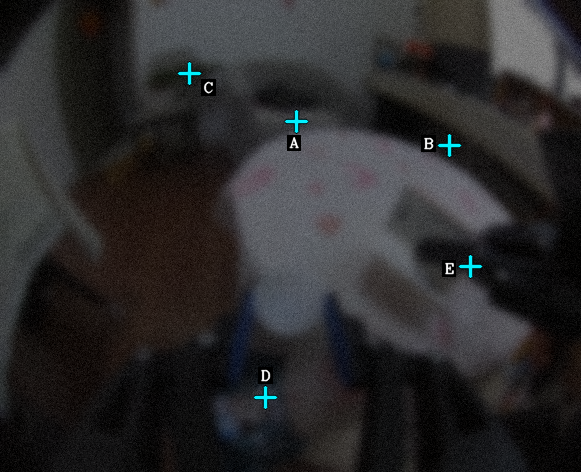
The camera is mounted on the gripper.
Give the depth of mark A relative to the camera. 96.5 cm
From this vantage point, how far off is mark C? 96.6 cm
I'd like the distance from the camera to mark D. 47.6 cm
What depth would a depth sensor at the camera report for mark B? 116.6 cm
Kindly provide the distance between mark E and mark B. 162.4 cm
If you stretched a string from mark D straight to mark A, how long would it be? 110.1 cm
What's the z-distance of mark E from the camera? 10.7 cm
